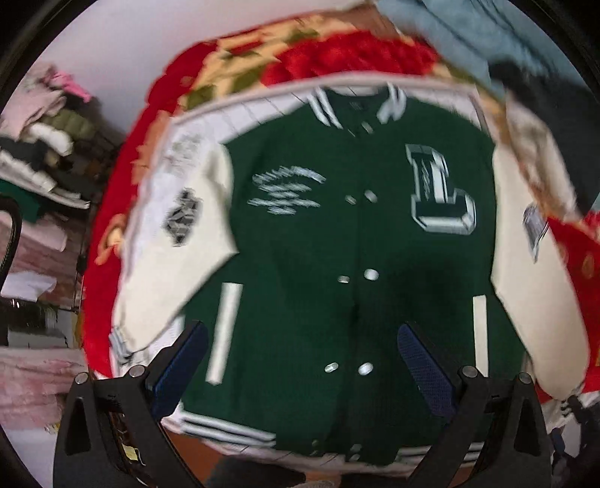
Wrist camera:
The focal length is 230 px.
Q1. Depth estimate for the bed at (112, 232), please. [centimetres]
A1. 46.0cm

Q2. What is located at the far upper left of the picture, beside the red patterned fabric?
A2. It is a pile of assorted clothes or fabrics.

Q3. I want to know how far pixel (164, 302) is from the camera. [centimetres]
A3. 36.9cm

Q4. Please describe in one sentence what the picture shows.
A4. The picture shows a dark green jacket with cream sleeves laid out on a white sheet over a colourful floral covering, with the dark jaws of a gripper visible at the bottom and piles of fabric around the edges.

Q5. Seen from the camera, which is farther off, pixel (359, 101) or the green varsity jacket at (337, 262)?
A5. pixel (359, 101)

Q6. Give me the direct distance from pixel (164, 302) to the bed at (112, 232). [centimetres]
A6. 31.3cm

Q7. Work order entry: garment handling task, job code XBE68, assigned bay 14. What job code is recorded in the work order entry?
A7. The job code recorded is XBE68.

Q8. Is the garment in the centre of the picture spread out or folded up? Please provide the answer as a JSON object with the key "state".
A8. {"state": "spread out"}

